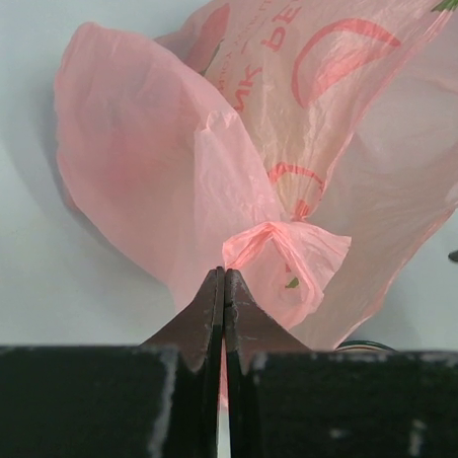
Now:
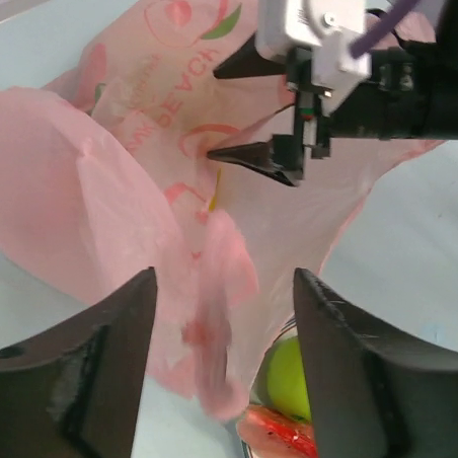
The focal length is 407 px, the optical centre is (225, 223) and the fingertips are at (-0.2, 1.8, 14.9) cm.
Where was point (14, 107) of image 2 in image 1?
[139, 50]
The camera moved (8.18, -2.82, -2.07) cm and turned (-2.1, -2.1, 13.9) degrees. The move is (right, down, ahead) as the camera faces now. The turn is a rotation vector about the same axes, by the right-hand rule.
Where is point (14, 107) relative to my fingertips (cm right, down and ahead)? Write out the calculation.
In image 1: (139, 50)
Lens distortion: small
With the camera's turn undone = (139, 50) rotated by (2.1, 2.1, -13.9) degrees = (112, 58)
Disparity in x = 112 - 14 = 98 px
Pixels from centre = 112 - 225 = -113 px
Depth = (focal length × move right - pixels from centre × move ahead) / disparity = (407 × 8.18 - (-113) × (-2.07)) / 98 = (3329.26 - 233.91) / 98 = 3095.35 / 98 = 31.6 cm
Right of the camera = (x - centre x) × depth / focal length = (14 - 225) × 31.6 / 407 = -16.4 cm
Down from the camera = (y - centre y) × depth / focal length = (107 - 223) × 31.6 / 407 = -9.0 cm
Offset = (right, down, depth) - fingertips = (-16.4, -9.0, 31.6) - (-0.2, 1.8, 14.9) = (-16.2, -10.8, 16.7) cm
Between the fingers? no
